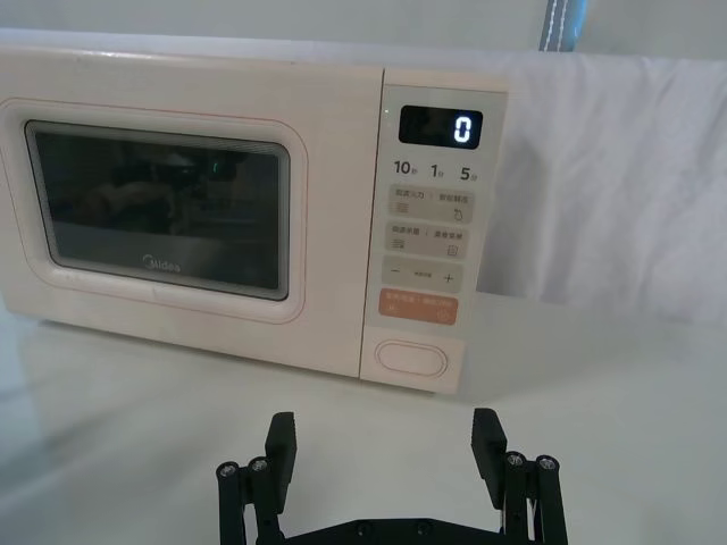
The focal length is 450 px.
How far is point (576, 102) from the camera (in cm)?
56.5
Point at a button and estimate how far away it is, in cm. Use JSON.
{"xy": [414, 359], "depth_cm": 35.6}
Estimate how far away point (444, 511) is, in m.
0.279
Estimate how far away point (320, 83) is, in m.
0.295
